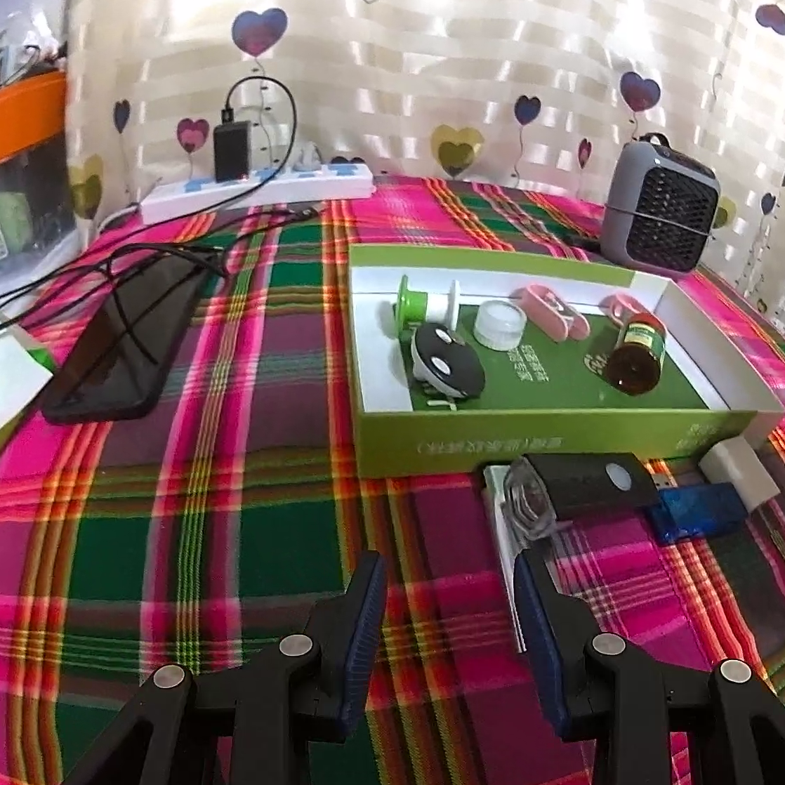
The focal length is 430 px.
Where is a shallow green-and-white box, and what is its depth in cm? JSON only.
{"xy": [526, 383], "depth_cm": 21.8}
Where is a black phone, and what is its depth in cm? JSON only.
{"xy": [114, 374], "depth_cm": 17.2}
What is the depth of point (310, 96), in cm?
35.9
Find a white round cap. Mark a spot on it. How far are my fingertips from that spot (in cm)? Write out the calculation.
Where the fingertips would meet: pixel (445, 563), depth ≈ 13.1 cm
White round cap: pixel (500, 323), depth ≈ 22.3 cm
Forward = object depth - fingertip depth = 22.3 - 13.1 = 9.2 cm
Right of the fingertips ≈ 2.9 cm
Down from the fingertips ≈ -10.3 cm
Distance = √(forward² + right² + down²) = √(9.2² + 2.9² + (-10.3)²) = 14.1 cm
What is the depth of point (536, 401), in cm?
21.0
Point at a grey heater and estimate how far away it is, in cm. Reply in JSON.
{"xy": [663, 196], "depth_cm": 30.2}
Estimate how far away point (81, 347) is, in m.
0.180
